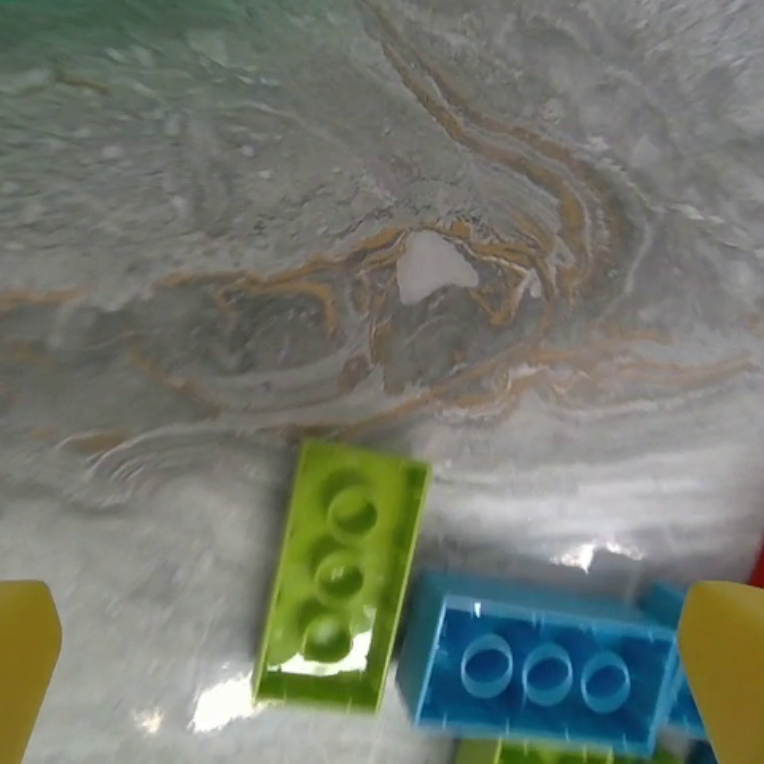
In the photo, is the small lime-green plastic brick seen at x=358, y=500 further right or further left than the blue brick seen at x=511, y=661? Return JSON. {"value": "left"}
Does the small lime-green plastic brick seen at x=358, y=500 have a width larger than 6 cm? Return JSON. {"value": false}
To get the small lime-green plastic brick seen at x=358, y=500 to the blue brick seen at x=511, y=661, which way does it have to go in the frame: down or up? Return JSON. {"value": "down"}
